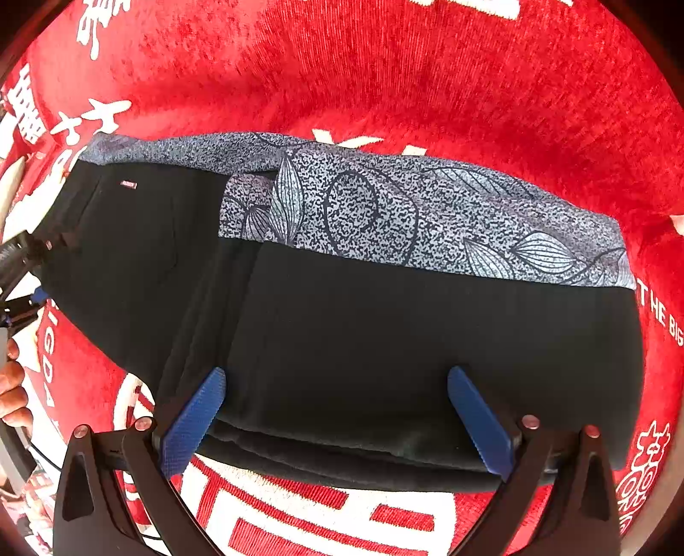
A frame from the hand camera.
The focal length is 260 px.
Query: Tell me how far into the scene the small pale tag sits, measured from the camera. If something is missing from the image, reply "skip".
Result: About 175 millimeters
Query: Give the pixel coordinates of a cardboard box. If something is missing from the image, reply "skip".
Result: skip
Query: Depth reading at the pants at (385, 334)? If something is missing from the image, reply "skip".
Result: About 121 millimeters
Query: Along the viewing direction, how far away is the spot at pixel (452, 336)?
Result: About 119 millimeters
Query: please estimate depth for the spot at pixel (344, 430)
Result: About 105 millimeters
